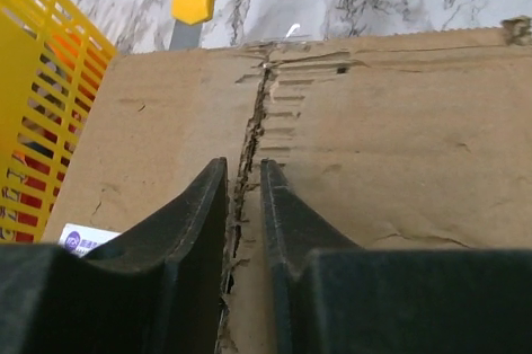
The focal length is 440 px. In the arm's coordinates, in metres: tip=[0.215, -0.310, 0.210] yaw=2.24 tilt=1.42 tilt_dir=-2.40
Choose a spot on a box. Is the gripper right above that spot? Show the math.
Box: at (406, 136)
Going straight down, the gripper lands at: (250, 175)
Offset right in the image ≈ 0.054 m
Offset up in the image ≈ 0.005 m
Image right, in the arm's axes = (cos(yaw), sin(yaw)) = (cos(2.24), sin(2.24)) = (-0.620, 0.784)
Image up, in the arm's axes = (-sin(yaw), cos(yaw)) = (-0.784, -0.620)
Move = offset right * image right + offset up * image up = 0.054 * (-0.620, 0.784) + 0.005 * (-0.784, -0.620) = (-0.037, 0.039) m
New position = tip + move = (0.215, -0.310) + (-0.037, 0.039) = (0.178, -0.271) m
Length of the move = sqrt((-0.037)^2 + 0.039^2) = 0.054 m
Lined up (within 0.02 m)? 0.054 >= 0.02, so no
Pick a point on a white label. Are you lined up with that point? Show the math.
White label: at (77, 238)
Going straight down, the gripper lands at: (250, 175)
Offset right in the image ≈ -0.078 m
Offset up in the image ≈ -0.012 m
Image right, in the arm's axes = (cos(yaw), sin(yaw)) = (cos(2.24), sin(2.24)) = (-0.620, 0.784)
Image up, in the arm's axes = (-sin(yaw), cos(yaw)) = (-0.784, -0.620)
Move = offset right * image right + offset up * image up = -0.078 * (-0.620, 0.784) + (-0.012) * (-0.784, -0.620) = (0.058, -0.054) m
New position = tip + move = (0.215, -0.310) + (0.058, -0.054) = (0.273, -0.364) m
Length of the move = sqrt(0.058^2 + (-0.054)^2) = 0.079 m
Lined up (within 0.02 m)? 0.079 >= 0.02, so no
